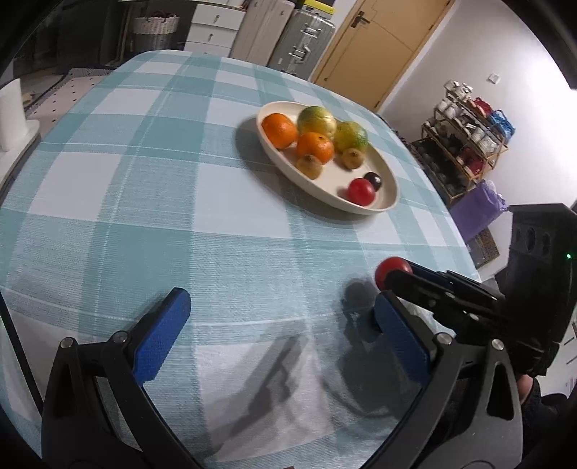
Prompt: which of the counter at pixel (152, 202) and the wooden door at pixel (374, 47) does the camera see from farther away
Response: Farther: the wooden door

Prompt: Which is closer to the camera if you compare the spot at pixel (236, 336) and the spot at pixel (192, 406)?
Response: The spot at pixel (192, 406) is the nearer one.

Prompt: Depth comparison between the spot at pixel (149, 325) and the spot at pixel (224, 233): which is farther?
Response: The more distant is the spot at pixel (224, 233).

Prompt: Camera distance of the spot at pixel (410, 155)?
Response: About 49.3 cm from the camera.

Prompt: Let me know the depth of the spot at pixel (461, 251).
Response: The depth is 32.6 cm.

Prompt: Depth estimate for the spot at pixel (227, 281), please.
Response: About 13.6 cm from the camera.

